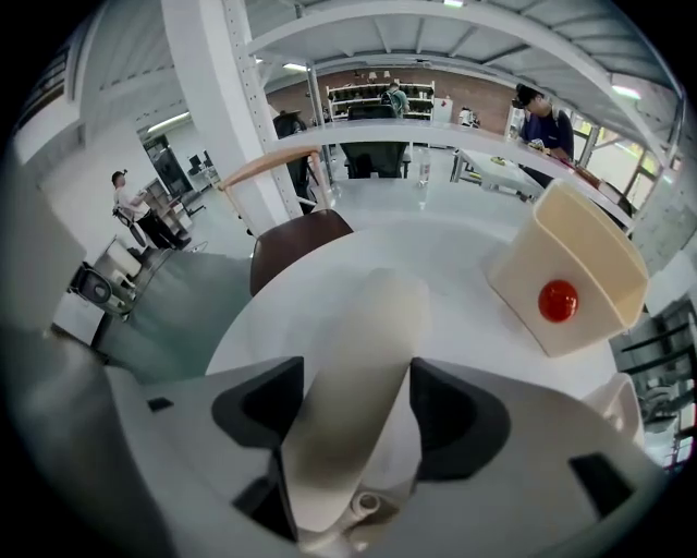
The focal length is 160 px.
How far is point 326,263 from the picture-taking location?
0.600ft

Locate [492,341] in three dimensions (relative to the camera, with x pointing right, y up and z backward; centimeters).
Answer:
(11.8, -5.4, -11.1)

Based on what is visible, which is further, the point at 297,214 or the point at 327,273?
the point at 297,214

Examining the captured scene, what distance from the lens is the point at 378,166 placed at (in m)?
1.18

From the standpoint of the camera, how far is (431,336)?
123 millimetres

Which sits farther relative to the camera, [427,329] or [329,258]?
[329,258]

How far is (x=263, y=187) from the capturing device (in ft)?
1.99

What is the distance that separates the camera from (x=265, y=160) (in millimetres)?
489

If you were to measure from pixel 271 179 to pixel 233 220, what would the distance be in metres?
2.11

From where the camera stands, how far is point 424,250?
0.585 ft

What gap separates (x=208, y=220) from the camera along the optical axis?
7.772 ft

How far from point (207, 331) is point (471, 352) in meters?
1.35

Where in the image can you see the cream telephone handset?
(365, 359)

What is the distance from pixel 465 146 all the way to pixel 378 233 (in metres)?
0.55

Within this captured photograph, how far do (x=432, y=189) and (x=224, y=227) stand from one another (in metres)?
2.70

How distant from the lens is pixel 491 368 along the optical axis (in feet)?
0.32

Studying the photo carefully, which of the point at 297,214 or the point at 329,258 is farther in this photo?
the point at 297,214

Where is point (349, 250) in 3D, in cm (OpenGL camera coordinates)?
(-0.7, 3.3, -19.0)
